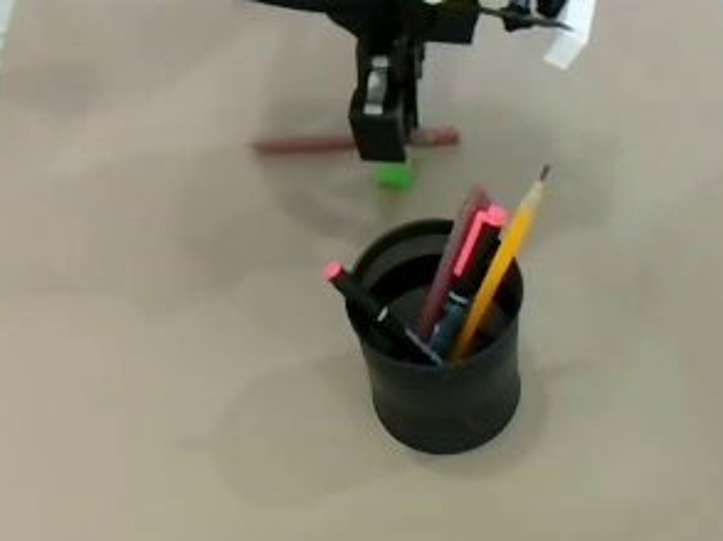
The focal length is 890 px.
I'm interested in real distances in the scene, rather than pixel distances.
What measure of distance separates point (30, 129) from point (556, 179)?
1.320 ft

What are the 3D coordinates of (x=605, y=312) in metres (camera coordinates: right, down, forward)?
(0.141, 0.024, 0.506)

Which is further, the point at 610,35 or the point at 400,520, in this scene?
the point at 610,35

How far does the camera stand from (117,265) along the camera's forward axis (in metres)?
0.58

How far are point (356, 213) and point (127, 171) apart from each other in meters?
0.18

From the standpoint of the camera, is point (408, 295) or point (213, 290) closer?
point (408, 295)

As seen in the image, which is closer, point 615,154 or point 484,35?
point 615,154

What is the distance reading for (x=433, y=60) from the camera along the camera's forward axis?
649 millimetres

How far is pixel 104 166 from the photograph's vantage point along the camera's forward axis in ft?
2.08

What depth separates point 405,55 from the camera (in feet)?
1.62

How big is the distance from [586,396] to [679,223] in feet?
0.45

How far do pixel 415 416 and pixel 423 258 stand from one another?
0.261ft

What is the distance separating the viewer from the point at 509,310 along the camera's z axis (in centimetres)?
42.2

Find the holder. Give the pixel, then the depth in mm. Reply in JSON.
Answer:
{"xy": [442, 361], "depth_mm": 400}

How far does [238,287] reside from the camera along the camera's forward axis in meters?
0.56

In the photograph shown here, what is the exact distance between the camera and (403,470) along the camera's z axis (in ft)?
1.54

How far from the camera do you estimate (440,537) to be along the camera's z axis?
445mm

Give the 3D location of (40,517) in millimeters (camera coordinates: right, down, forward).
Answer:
(-189, 136, 484)
